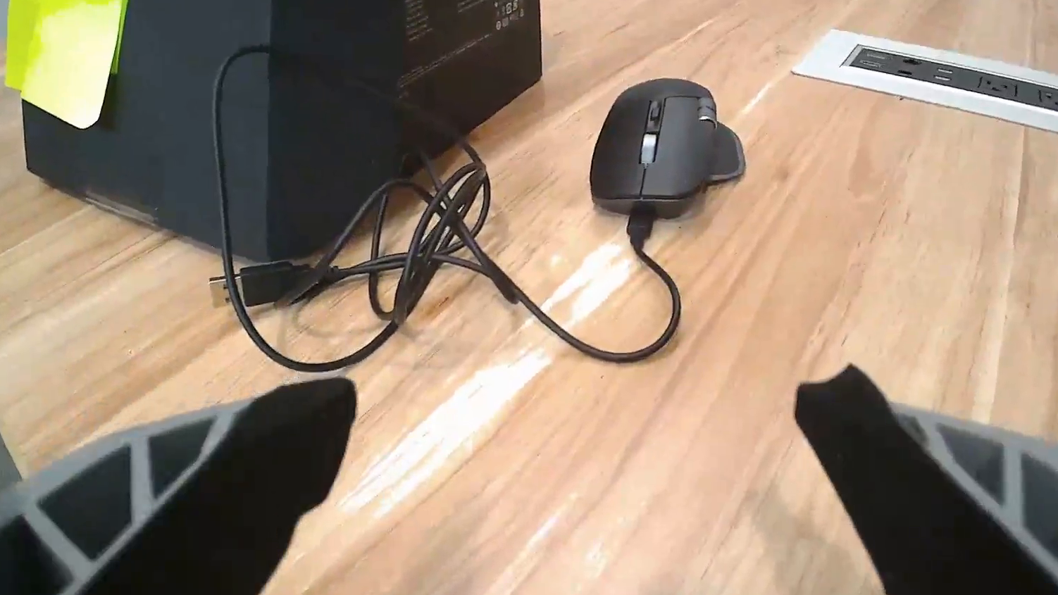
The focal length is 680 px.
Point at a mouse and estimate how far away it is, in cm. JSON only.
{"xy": [666, 142], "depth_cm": 33.2}
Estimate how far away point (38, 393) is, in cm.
23.8
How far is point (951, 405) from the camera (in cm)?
23.0
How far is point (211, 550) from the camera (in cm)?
7.0
